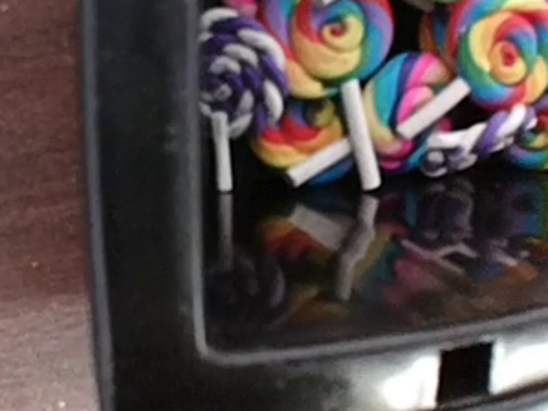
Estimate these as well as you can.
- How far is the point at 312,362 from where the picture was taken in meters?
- From the lens, the point at 312,362 is about 0.055 m away.
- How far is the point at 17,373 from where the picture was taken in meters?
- From the lens, the point at 17,373 is about 0.128 m away.
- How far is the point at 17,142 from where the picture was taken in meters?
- From the lens, the point at 17,142 is about 0.118 m away.
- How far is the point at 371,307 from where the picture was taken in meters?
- From the lens, the point at 371,307 is about 0.064 m away.
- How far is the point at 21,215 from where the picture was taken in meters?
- From the lens, the point at 21,215 is about 0.121 m away.
